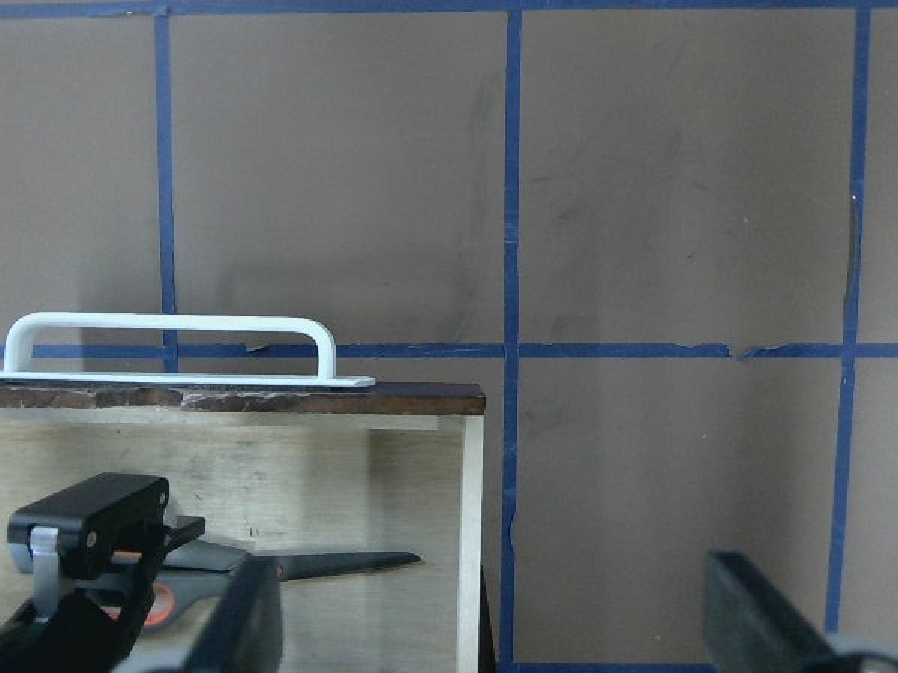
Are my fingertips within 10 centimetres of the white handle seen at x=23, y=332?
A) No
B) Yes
A
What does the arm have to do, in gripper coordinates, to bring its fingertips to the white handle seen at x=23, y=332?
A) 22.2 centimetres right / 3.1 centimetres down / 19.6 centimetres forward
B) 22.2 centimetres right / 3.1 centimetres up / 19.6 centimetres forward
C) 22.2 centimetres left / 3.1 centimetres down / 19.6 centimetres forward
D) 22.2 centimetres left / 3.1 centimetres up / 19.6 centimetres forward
D
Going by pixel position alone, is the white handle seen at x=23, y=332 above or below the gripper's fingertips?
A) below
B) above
B
